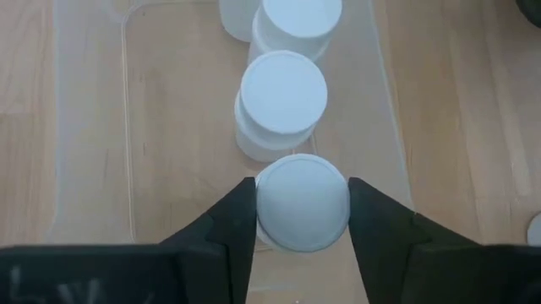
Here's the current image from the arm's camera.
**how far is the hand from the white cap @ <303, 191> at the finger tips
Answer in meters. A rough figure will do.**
0.02m

